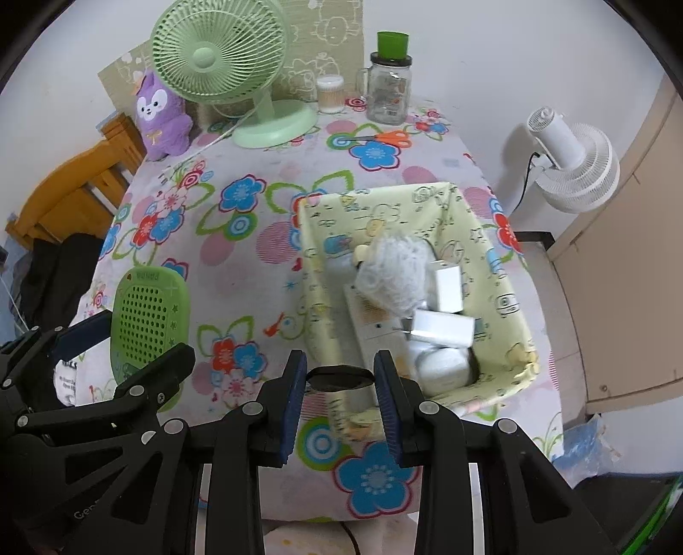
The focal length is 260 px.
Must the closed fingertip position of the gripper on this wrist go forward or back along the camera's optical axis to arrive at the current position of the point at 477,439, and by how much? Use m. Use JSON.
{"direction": "back", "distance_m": 0.064}

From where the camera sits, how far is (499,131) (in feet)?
1.807

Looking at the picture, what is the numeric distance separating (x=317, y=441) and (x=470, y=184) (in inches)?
16.04

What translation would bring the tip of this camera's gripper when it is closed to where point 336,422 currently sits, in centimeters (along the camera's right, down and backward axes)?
(-0.3, 4.4, -1.9)

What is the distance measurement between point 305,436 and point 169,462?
0.208 meters

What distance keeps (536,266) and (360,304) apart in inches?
51.26

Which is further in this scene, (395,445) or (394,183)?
(394,183)

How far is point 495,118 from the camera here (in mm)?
513

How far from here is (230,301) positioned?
0.294 meters

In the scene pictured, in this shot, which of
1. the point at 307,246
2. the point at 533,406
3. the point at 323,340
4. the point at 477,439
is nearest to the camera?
the point at 477,439

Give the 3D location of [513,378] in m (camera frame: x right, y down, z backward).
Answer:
(0.131, 0.065, -0.159)

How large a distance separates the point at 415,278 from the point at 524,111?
71.2 centimetres

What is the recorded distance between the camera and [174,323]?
0.409ft

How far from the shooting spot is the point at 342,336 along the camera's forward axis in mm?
257

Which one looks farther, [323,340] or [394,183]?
[394,183]

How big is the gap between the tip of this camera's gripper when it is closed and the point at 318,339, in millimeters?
46

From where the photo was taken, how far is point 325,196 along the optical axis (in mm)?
222

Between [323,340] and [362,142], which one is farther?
[362,142]

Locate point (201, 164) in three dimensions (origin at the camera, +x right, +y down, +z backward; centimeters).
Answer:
(-26.5, -24.5, -41.2)

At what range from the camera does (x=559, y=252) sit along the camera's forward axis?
992mm

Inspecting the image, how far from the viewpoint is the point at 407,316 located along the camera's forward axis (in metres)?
0.222

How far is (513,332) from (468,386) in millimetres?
68

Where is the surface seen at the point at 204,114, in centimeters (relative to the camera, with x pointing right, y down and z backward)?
(-32.2, -42.3, -45.8)

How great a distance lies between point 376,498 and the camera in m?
0.200

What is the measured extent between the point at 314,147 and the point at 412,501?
0.515 metres

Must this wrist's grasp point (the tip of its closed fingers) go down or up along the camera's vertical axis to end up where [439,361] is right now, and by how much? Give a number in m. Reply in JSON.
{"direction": "down", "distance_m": 0.028}

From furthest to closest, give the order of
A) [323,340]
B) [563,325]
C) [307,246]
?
1. [563,325]
2. [307,246]
3. [323,340]
